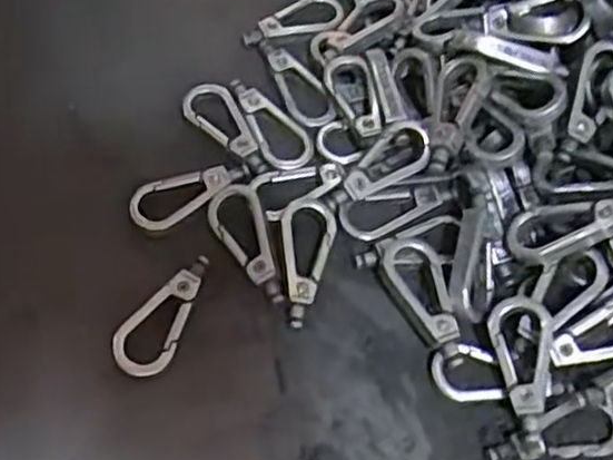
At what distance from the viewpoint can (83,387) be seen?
0.622 ft

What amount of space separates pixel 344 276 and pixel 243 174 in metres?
0.04

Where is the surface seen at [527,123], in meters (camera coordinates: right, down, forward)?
(0.063, -0.031, 0.217)

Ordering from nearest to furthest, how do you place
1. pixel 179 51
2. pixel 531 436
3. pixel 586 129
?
pixel 531 436
pixel 586 129
pixel 179 51

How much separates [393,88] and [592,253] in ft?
0.25

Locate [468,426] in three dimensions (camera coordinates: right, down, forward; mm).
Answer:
(42, 51, 197)

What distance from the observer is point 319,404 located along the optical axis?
197 mm

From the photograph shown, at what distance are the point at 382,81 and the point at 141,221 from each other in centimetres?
8.5

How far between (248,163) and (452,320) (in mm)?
75

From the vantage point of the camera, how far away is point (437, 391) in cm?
20.1

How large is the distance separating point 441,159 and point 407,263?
0.105 feet

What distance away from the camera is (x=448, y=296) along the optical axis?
0.672 feet

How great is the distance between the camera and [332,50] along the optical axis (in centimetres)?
24.2

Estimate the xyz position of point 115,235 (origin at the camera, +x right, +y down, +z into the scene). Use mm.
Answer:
(-55, 2, 215)

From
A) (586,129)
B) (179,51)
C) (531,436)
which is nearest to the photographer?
(531,436)

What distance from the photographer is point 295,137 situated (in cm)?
23.1

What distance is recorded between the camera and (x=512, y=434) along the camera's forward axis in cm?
19.3

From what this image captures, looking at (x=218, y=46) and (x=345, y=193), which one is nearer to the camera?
(x=345, y=193)

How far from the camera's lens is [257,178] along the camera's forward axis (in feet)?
0.73

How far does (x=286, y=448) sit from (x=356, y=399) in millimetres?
23

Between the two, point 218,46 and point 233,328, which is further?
point 218,46

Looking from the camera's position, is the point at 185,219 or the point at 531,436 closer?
the point at 531,436

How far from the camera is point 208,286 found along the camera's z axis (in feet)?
0.68
